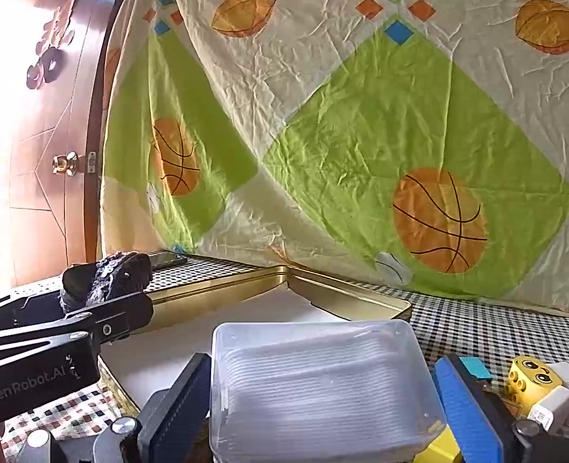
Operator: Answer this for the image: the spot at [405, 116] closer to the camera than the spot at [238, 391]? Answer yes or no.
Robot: No.
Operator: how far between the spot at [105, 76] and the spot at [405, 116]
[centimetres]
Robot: 72.2
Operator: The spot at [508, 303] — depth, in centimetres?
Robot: 43.5
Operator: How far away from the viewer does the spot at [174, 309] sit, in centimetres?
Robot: 34.0
